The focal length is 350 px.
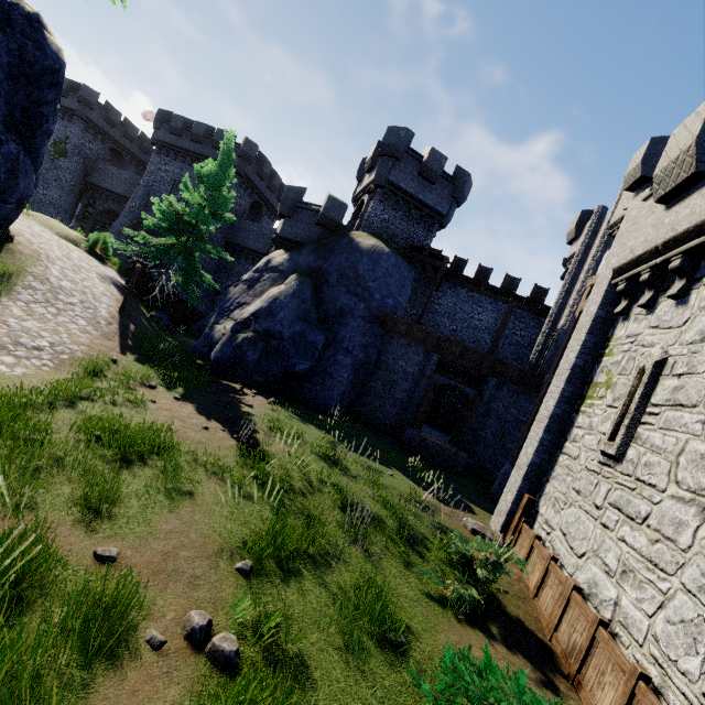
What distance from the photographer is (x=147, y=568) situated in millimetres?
4340

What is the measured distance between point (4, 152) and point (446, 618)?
17.2 meters

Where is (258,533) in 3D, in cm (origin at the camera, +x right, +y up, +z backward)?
(-152, -292, -568)

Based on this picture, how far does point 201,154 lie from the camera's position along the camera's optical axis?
3391 centimetres

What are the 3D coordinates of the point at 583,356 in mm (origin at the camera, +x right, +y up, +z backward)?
(6475, -108, -9891)

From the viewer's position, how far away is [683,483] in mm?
5406

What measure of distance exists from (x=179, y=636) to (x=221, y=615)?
546 mm

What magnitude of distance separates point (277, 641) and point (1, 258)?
50.9 feet

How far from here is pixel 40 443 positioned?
5316mm

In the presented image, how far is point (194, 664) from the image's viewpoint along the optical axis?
137 inches

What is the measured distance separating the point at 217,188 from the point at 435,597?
2119 cm

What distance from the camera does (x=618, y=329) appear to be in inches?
367

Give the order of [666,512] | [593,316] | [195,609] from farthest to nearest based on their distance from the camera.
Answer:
[593,316] > [666,512] > [195,609]

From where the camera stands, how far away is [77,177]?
3875cm

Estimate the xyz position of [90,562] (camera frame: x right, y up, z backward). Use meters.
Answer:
(-3.04, -2.44, -4.10)

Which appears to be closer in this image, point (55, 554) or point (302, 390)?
point (55, 554)

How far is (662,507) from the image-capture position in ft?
18.3

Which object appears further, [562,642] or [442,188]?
[442,188]

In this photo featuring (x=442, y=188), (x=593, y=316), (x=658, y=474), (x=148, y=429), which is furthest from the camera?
(x=442, y=188)

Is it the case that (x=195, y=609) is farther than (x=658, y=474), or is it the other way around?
(x=658, y=474)

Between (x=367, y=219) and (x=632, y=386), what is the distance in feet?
61.8

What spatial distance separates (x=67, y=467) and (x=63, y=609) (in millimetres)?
2725

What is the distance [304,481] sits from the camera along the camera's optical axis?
841cm
